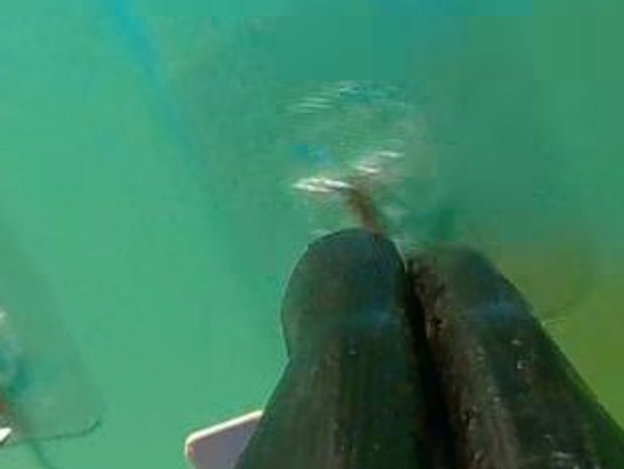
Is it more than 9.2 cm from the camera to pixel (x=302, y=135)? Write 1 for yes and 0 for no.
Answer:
1
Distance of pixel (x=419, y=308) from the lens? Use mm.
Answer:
about 92 mm
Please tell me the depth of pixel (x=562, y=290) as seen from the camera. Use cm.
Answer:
about 11.1 cm
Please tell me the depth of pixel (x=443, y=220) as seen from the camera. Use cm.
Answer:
about 11.4 cm
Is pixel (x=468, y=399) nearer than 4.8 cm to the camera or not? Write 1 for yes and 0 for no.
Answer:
0
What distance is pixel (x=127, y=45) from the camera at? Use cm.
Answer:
about 12.7 cm
